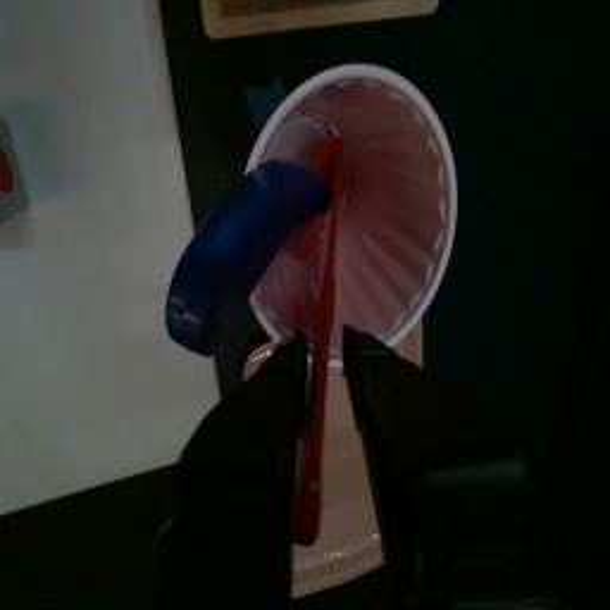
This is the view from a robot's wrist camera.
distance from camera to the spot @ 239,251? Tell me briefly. 4.9 inches, roughly.
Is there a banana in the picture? No, there is no banana in view.
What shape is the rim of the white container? The rim looks oval from this angle.
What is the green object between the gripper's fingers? It's red, not green; a long, thin utensil handle.
